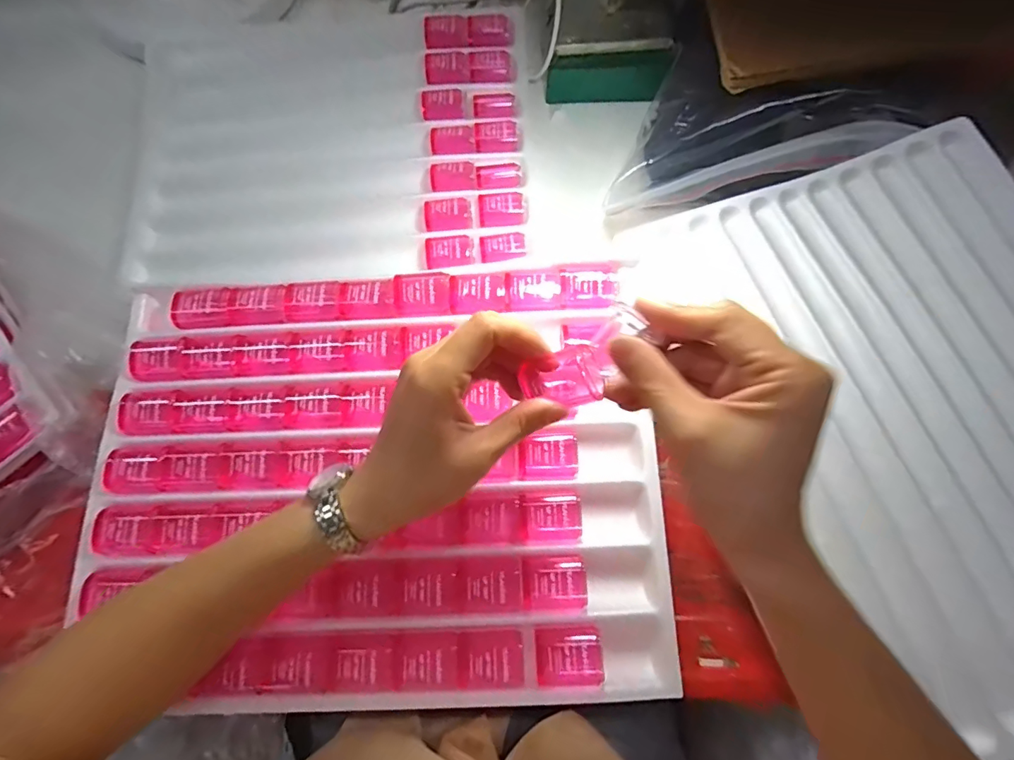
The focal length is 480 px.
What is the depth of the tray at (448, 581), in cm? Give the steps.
Edges: (87, 501), (664, 505)
True span ≈ 40.2 cm
Apparent span = sqrt((664 - 87)^2 + (505 - 501)^2) = 577 px
Depth = focal length * true span / apparent span = 480 * 40.2 / 577 = 33.4 cm
